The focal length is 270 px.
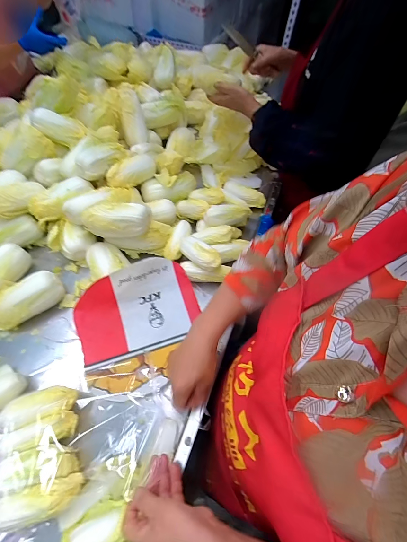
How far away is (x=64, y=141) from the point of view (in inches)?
27.62

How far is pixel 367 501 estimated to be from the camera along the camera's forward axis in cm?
16.8

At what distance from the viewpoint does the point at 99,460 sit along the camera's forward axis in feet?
1.41

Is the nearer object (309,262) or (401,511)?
(401,511)

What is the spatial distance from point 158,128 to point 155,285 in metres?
0.55

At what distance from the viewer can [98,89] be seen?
2.797ft

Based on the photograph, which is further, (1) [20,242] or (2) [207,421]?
(1) [20,242]

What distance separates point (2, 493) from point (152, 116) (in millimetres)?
898

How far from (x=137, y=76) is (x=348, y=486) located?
1050mm

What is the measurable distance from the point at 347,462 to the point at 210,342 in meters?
0.22

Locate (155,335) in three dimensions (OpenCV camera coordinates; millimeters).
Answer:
(-100, 134, 553)

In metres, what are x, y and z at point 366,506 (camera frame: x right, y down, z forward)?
(0.103, 0.148, 0.168)

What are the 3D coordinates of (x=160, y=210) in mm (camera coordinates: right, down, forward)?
(-108, -152, 671)

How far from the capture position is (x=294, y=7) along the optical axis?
43.52 inches

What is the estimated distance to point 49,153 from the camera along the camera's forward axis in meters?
0.69

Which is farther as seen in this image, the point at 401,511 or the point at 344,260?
the point at 344,260

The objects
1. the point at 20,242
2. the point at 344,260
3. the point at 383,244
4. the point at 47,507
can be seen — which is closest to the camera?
the point at 383,244

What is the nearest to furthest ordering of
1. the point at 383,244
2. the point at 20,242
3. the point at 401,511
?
the point at 401,511 < the point at 383,244 < the point at 20,242

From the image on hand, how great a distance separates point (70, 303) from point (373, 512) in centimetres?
58.2

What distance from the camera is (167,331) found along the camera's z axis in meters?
0.56

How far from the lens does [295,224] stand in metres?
0.36

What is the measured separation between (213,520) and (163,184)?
659 mm

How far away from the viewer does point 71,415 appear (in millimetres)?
447
